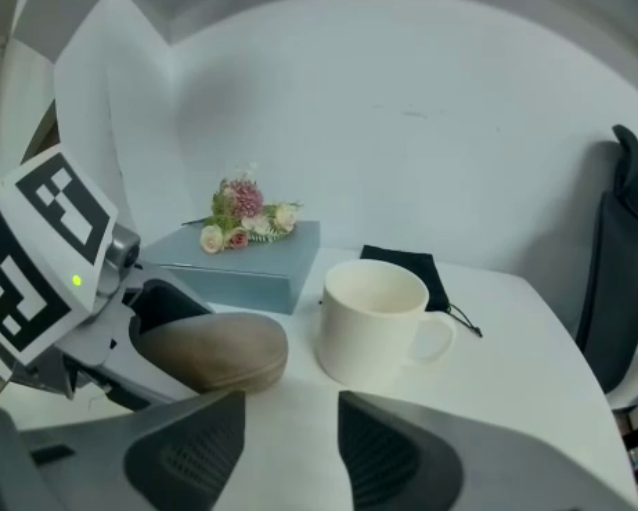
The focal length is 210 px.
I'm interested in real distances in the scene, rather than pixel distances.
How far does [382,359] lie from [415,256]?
1.102ft

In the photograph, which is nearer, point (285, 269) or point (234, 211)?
point (285, 269)

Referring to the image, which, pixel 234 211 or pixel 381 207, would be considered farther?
pixel 381 207

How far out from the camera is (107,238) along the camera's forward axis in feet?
0.281

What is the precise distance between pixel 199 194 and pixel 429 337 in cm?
62.7

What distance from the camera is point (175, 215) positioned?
1.633ft

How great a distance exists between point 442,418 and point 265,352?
0.400 feet

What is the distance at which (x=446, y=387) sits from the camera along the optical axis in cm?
17.6

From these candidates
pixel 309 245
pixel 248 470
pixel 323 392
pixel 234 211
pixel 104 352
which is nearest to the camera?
pixel 104 352

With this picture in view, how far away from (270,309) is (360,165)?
357 mm

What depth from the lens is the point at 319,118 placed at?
1.379ft

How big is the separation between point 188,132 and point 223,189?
34.6 cm

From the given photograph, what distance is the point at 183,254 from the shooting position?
298mm

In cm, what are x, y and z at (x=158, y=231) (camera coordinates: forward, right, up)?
(44.7, -40.8, 7.4)

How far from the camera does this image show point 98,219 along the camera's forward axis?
84 millimetres

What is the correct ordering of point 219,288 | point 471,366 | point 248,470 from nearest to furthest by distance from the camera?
point 248,470 → point 471,366 → point 219,288

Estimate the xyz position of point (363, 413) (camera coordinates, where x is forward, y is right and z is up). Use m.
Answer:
(0.070, 0.020, -0.063)

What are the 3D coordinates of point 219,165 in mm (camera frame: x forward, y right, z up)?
(495, -251, 243)

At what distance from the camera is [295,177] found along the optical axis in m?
0.480

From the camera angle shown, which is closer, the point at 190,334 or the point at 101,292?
the point at 101,292

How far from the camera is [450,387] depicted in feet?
0.577

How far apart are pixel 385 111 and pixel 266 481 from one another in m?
0.568

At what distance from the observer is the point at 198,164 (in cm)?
50.2
